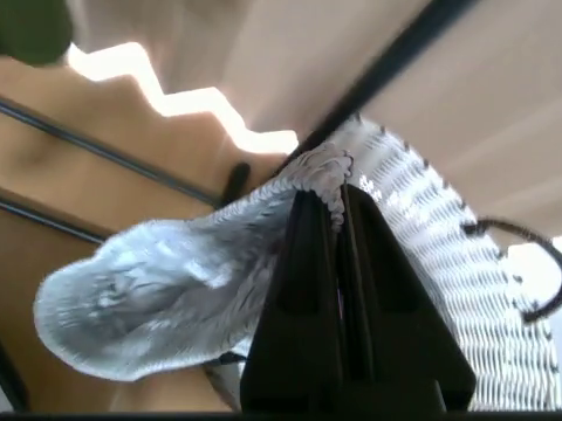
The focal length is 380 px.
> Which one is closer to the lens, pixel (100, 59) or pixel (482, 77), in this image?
The closer one is pixel (482, 77).
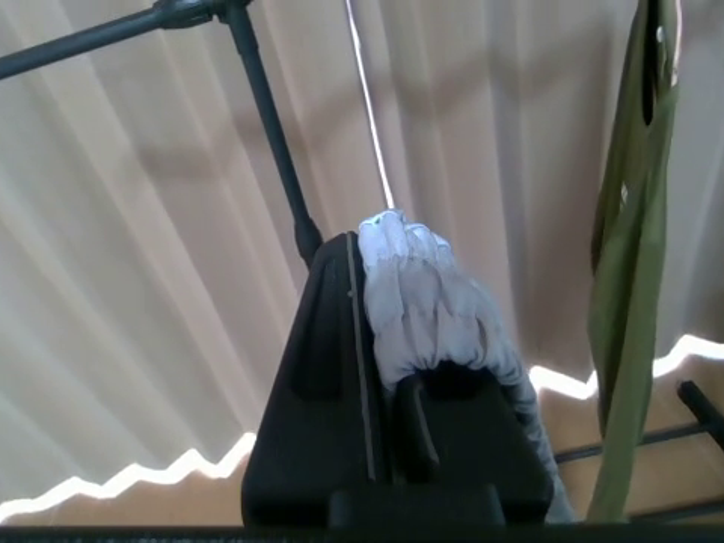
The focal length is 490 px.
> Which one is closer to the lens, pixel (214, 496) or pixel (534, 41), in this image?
The closer one is pixel (534, 41).
